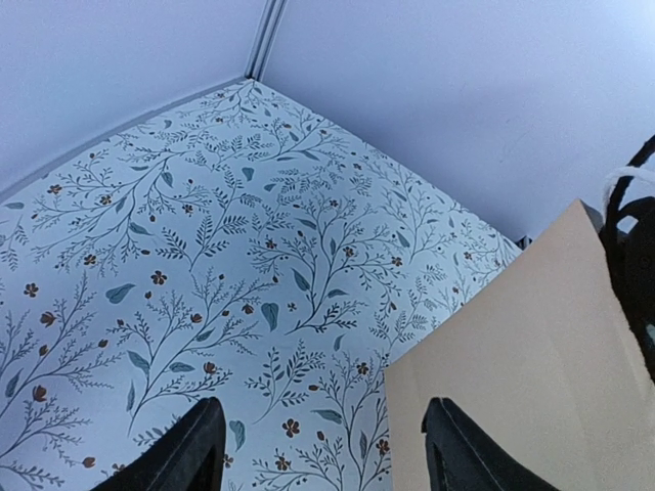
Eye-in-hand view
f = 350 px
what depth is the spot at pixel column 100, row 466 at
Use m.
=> 0.20 metres
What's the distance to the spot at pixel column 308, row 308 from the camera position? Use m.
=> 0.38 metres
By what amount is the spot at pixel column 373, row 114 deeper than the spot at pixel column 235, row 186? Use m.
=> 0.23 metres
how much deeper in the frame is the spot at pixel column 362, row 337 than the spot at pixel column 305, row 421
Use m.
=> 0.09 metres
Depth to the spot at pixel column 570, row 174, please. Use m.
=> 0.58 metres
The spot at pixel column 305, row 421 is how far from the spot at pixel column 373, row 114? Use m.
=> 0.60 metres
